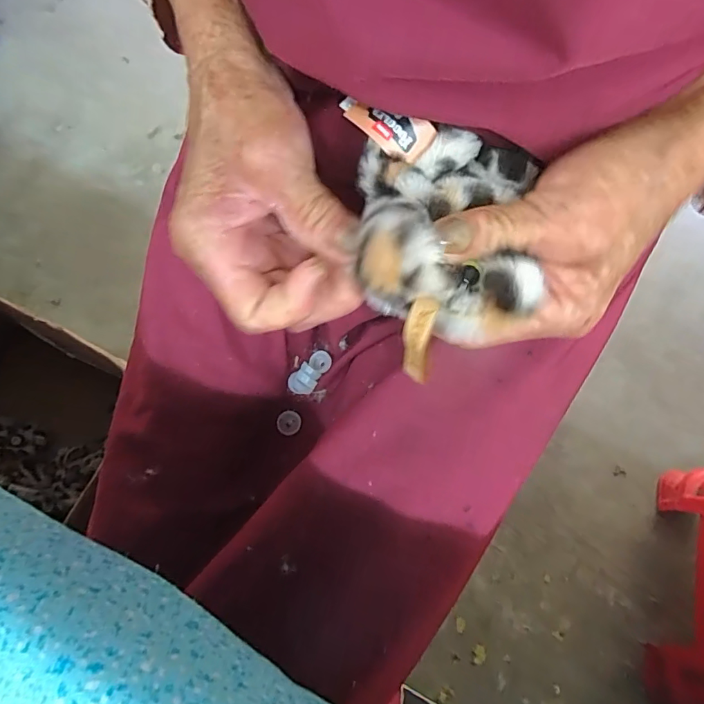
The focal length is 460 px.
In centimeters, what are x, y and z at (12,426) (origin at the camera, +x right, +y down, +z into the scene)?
(-52.7, 11.6, 70.9)

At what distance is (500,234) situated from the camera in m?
0.177

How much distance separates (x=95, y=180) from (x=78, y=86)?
309mm

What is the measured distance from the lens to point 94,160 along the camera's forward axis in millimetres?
1119

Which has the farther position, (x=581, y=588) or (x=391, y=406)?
(x=581, y=588)

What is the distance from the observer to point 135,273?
1.009 metres

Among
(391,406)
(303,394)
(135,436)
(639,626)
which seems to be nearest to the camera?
(391,406)

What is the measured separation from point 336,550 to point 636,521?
82.9 cm

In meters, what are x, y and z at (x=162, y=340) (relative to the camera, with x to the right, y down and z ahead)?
(-0.121, -0.007, 0.291)

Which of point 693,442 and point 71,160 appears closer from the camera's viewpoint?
point 693,442

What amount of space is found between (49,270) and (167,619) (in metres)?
1.109

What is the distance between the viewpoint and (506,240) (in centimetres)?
17.8

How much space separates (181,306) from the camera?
11.72 inches

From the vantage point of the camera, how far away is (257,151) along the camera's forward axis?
0.174 m

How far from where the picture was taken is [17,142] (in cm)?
113.1

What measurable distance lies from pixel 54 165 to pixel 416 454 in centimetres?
125.0

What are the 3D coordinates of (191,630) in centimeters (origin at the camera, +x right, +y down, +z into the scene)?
(-4.4, 7.7, 12.5)

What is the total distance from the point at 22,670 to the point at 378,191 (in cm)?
19.5

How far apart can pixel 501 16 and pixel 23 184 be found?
1.303 m

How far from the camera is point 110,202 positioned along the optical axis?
42.60 inches

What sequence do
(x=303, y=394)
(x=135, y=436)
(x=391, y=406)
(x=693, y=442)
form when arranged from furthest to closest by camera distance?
(x=693, y=442)
(x=303, y=394)
(x=135, y=436)
(x=391, y=406)

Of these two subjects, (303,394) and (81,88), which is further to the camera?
(81,88)

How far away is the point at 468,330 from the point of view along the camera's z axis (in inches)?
6.91
